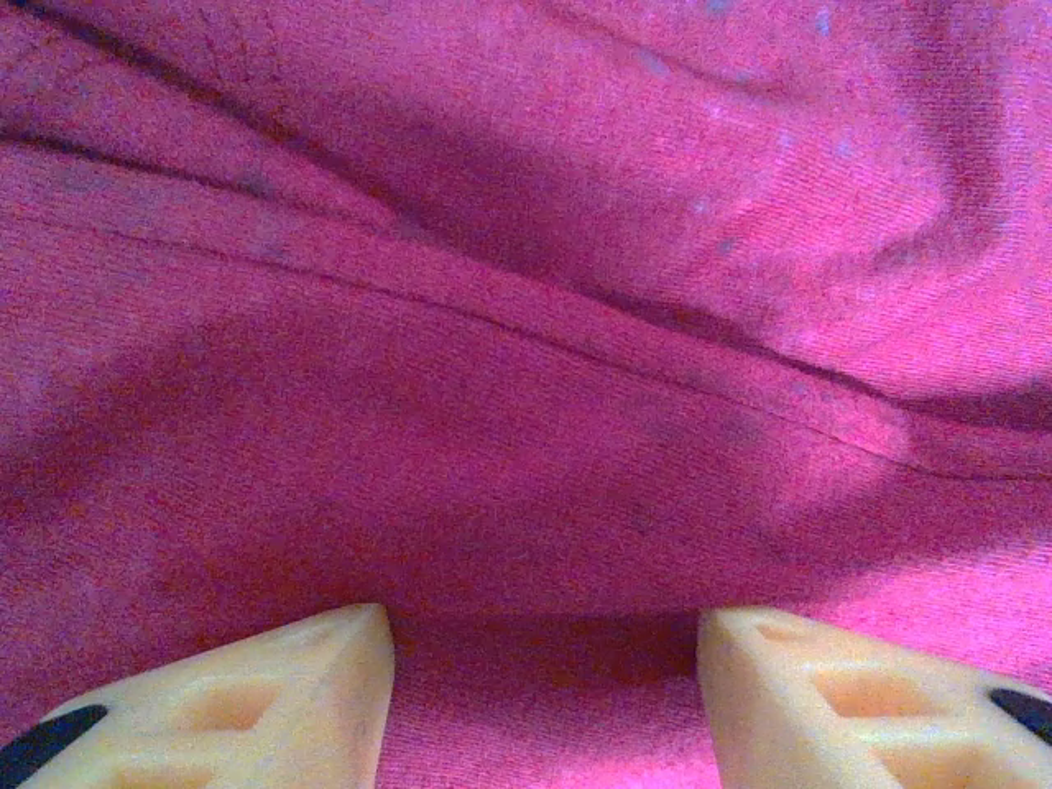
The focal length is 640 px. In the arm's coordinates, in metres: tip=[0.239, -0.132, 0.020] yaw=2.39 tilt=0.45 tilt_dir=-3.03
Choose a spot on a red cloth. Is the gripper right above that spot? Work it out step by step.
Red cloth: at (556, 327)
Going straight down, the gripper lands at: (538, 621)
Gap right in the image: about 0.004 m
Gap up in the image: about 0.044 m
Image right, in the arm's axes = (cos(yaw), sin(yaw)) = (cos(2.39), sin(2.39)) = (-0.731, 0.683)
Image up, in the arm's axes = (-sin(yaw), cos(yaw)) = (-0.683, -0.731)
Move = gap right * image right + gap up * image up = 0.004 * (-0.731, 0.683) + 0.044 * (-0.683, -0.731) = (-0.033, -0.029) m
Target = tip + move = (0.239, -0.132) + (-0.033, -0.029) = (0.206, -0.161) m
Length of the move = sqrt((-0.033)^2 + (-0.029)^2) = 0.044 m
Lined up (within 0.02 m)? 0.044 >= 0.02, so no
